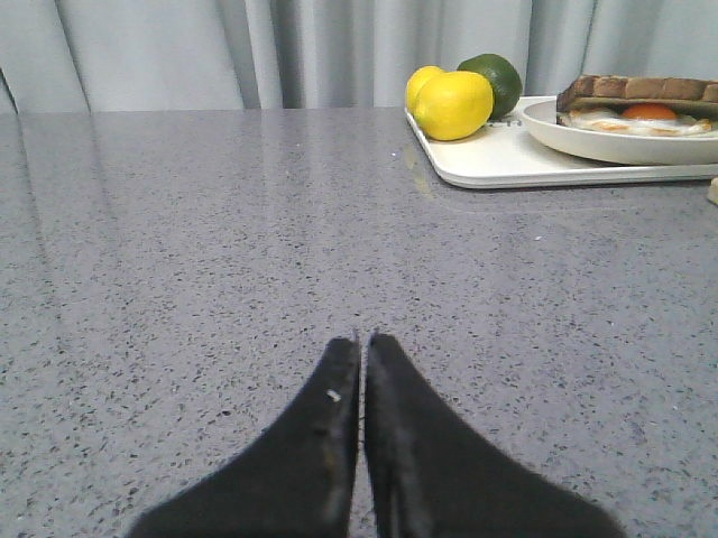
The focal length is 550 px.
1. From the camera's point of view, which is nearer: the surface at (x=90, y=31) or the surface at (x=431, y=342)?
the surface at (x=431, y=342)
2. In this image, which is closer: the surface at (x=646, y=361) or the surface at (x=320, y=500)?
the surface at (x=320, y=500)
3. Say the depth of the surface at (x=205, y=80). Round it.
about 67 cm
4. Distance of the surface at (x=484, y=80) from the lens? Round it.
about 53 cm
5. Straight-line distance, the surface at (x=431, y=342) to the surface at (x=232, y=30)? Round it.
about 55 cm
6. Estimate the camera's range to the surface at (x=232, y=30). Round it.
about 67 cm
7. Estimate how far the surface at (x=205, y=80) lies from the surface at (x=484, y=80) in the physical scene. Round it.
about 34 cm
